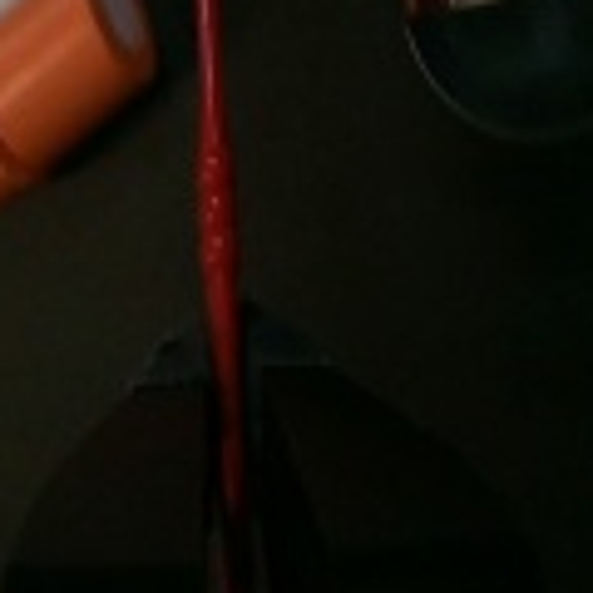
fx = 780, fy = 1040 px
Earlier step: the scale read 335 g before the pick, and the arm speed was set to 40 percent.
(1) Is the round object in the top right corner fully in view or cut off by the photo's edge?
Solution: Cut off by the edge
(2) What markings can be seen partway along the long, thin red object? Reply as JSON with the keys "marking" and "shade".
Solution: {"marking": "small spots", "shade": "lighter than the red around them"}
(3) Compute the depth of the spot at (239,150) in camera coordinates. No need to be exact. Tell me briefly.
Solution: Its depth is about 22 centimeters.
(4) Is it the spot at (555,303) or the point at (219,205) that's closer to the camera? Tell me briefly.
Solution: The point at (219,205) is nearer the lens.
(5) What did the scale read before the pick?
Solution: The scale read 335 g before the pick.
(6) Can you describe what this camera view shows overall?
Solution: The view is dim and blurry, looking onto a very dark surface. A long, thin red object runs from the top edge down towards the bottom, with an orange rounded object in the top left and part of a dark round object in the top right. A dark shape, probably part of the gripper, fills the lower part of the view.
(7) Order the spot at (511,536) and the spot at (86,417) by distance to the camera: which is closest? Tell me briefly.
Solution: The spot at (511,536), by the look of it.
